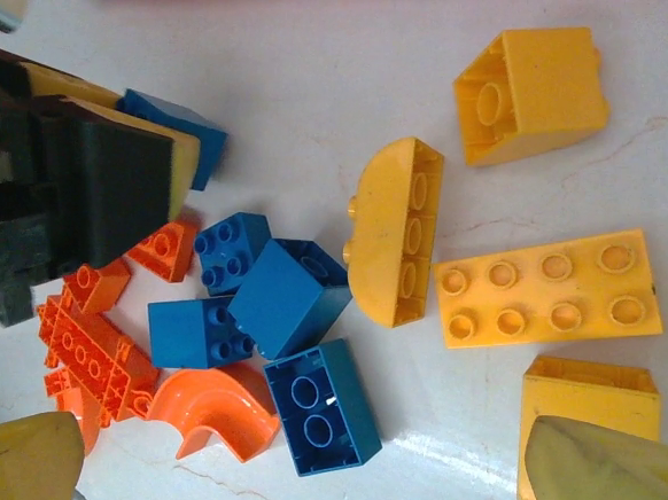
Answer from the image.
Teleop check — nudging the hand 60 millimetres forward, would it still be short of the orange curve at pixel (x=215, y=414)?
A. Yes
B. No
-> A.
Teleop check — nudging the hand 40 millimetres forward, would it still be short of the hollow-side-up block at pixel (x=530, y=93)?
A. No
B. Yes
-> B.
Teleop check — nudging the hand 100 millimetres forward, would it still be short of the flat eight-stud plate at pixel (x=542, y=288)?
A. Yes
B. No
-> B.
Please report the left/right offset of the hollow-side-up block at pixel (x=530, y=93) from the gripper.
A. left by 65 millimetres
B. right by 65 millimetres
-> B.
quick check: the flat eight-stud plate at pixel (x=542, y=288) left or right of the tool tip
A. right
B. left
-> A.
